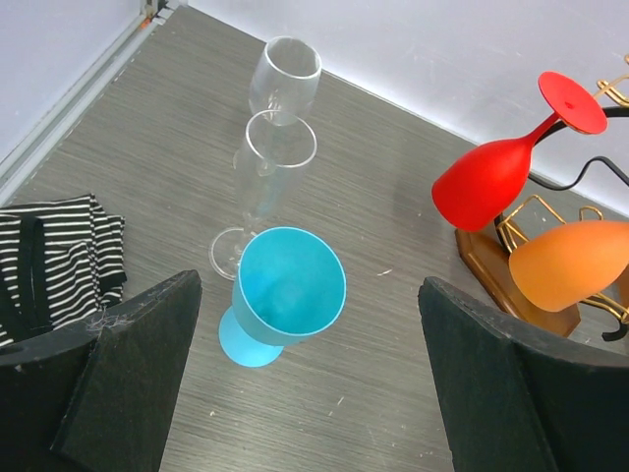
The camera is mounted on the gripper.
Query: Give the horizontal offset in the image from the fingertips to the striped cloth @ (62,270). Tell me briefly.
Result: Should be 24.5 cm left.
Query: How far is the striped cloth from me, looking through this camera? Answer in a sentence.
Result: The camera is 37.3 cm from the striped cloth.
